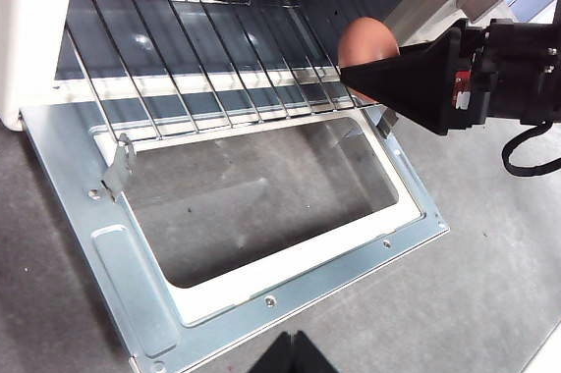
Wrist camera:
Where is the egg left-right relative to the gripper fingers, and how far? Approximately 2 inches right.
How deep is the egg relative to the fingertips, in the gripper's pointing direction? Around 10 inches forward.
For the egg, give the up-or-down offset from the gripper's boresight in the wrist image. Should be 3 inches up.
